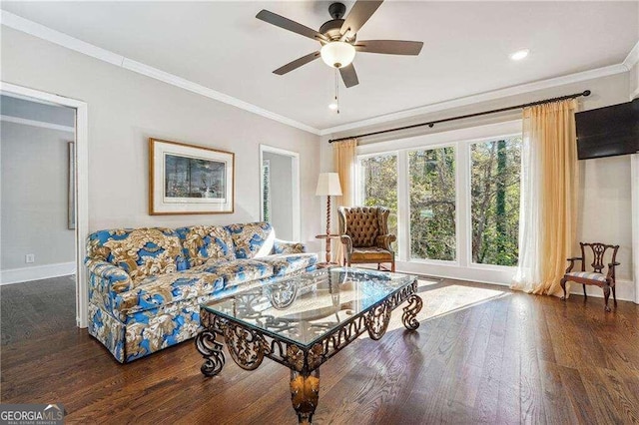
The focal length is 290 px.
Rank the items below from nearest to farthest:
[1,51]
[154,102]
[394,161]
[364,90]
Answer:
[1,51] → [154,102] → [364,90] → [394,161]

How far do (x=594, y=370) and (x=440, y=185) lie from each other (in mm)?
2945

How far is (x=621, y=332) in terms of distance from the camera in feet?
7.83

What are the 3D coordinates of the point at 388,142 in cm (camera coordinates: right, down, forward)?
(114, -115, 477)

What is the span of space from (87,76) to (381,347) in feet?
11.4

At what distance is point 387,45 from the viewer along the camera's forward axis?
2072 millimetres

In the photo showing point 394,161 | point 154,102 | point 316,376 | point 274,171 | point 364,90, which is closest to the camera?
point 316,376

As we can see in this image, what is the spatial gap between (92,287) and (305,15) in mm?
2794

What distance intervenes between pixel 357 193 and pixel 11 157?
521 cm

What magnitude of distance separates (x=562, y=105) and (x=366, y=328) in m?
3.59

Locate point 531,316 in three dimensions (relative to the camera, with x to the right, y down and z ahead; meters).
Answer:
(2.02, 0.99, 2.76)

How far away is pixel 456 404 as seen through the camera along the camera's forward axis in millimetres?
1560

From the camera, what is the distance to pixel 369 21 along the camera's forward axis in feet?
7.61

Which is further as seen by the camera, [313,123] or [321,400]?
[313,123]

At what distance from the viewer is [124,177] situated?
9.52 ft

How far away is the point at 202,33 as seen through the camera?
247cm

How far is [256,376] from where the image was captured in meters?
1.86

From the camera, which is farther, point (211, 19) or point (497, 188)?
point (497, 188)

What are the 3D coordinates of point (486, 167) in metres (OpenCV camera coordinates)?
(2.34, -0.63, 4.07)

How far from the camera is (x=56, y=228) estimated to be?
181 inches

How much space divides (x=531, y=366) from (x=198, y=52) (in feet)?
12.1

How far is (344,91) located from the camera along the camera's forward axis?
3.71m

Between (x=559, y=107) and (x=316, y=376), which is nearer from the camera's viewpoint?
(x=316, y=376)
